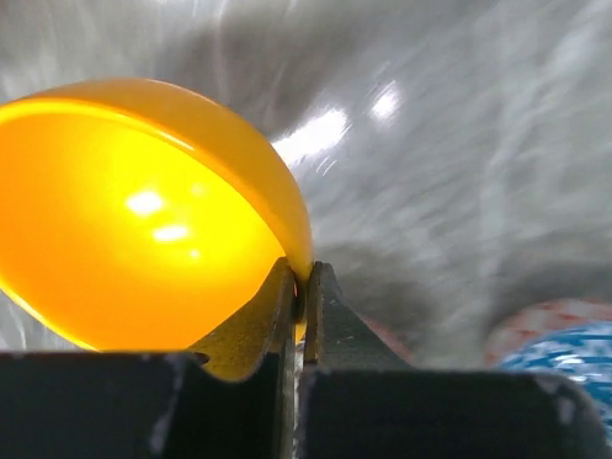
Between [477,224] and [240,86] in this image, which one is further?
[477,224]

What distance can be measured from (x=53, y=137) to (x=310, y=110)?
0.125 metres

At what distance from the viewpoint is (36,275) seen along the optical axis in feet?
0.557

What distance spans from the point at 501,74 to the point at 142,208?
0.175 meters

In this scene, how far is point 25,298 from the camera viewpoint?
0.166 m

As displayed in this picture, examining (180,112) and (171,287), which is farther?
(171,287)

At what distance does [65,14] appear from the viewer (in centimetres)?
22.3

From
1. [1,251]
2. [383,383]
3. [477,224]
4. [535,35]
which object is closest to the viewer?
[383,383]

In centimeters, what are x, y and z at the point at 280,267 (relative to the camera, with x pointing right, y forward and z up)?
(-0.7, 13.6, -1.1)

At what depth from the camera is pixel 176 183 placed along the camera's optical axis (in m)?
0.179

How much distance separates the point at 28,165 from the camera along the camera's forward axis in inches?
5.97

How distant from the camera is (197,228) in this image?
187mm

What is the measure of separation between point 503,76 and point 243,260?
0.153m

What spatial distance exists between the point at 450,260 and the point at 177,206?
0.170m

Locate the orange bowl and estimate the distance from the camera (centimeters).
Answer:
(121, 212), 18.3 centimeters

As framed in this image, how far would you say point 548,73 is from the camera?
225mm

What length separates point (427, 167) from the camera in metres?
0.255

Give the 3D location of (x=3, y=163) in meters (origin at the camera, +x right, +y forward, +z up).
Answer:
(-0.088, 0.143, 0.019)
